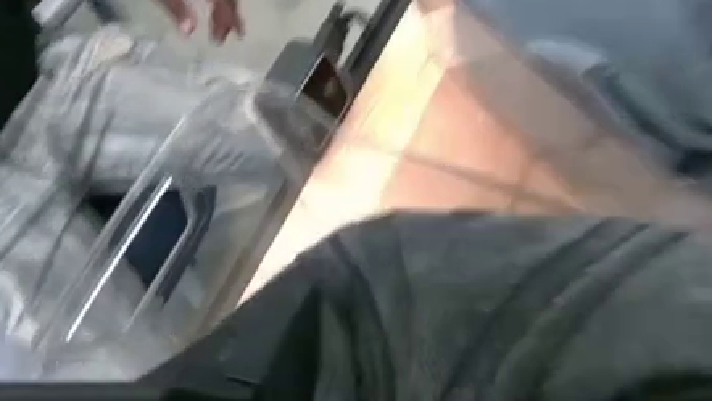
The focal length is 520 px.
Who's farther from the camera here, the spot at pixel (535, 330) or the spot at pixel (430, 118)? the spot at pixel (430, 118)
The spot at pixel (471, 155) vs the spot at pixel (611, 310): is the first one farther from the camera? yep
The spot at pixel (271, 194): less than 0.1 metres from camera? nope
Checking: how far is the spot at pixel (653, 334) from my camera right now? approximately 0.071 metres
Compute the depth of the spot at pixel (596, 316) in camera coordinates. approximately 0.073 metres
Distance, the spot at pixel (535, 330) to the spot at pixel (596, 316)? approximately 0.009 metres
